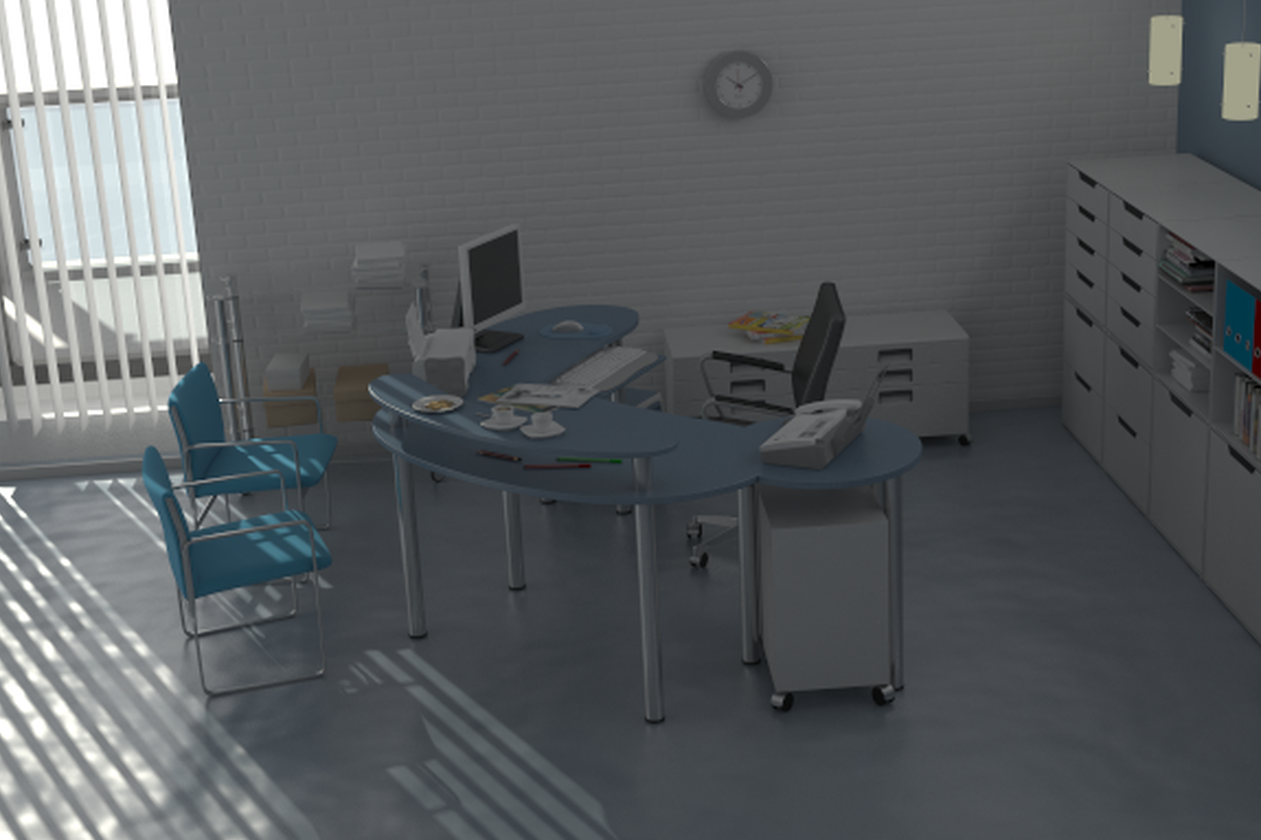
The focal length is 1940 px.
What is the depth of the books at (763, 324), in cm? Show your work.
Edge pixels: (729, 322), (807, 322)
Physical size ≈ 32.8 cm
Size in the image = 807 - 729 = 78 px
Distance = focal length × physical size / size in the image = 1940 × 32.8 / 78 = 815.8 cm
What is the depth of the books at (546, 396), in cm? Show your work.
Edge pixels: (496, 395), (590, 398)
Physical size ≈ 31.7 cm
Size in the image = √((590 - 496)² + (398 - 395)²) = 94 px
Distance = focal length × physical size / size in the image = 1940 × 31.7 / 94 = 654.2 cm
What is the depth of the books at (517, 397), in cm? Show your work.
Edge pixels: (483, 402), (561, 392)
Physical size ≈ 26.8 cm
Size in the image = √((561 - 483)² + (402 - 392)²) = 79 px
Distance = focal length × physical size / size in the image = 1940 × 26.8 / 79 = 658.1 cm
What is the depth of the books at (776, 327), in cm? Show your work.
Edge pixels: (735, 326), (807, 326)
Physical size ≈ 30.1 cm
Size in the image = 807 - 735 = 72 px
Distance = focal length × physical size / size in the image = 1940 × 30.1 / 72 = 811.0 cm
